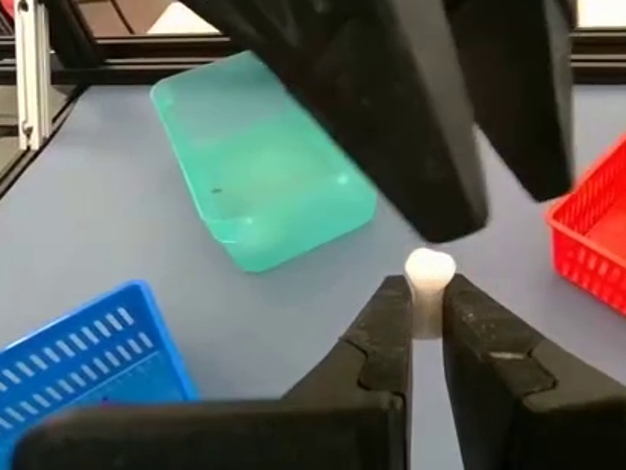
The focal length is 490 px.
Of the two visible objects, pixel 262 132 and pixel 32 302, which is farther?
pixel 262 132

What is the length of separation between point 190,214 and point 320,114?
13.41 inches

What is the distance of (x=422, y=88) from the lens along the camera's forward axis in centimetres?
6.7

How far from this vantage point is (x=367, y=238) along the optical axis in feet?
1.18

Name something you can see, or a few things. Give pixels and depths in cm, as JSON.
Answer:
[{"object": "cream trinket", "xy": [429, 272], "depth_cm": 9.0}]

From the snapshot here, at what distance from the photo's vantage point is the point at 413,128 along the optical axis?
0.233ft

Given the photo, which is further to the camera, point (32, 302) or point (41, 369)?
point (32, 302)

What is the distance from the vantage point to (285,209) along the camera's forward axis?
318mm

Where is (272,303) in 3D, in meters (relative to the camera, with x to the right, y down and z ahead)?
(-0.026, 0.046, 0.340)

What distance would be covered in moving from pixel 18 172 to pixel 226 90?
0.677ft

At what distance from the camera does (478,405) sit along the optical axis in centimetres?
7.5

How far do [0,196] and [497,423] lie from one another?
0.50m

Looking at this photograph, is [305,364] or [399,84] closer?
[399,84]

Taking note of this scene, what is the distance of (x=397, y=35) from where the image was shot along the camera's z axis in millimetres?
66

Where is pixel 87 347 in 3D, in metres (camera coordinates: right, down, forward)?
(-0.129, 0.065, 0.304)

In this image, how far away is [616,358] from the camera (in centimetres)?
26.9

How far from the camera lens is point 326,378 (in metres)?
0.06

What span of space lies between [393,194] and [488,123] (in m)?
0.04
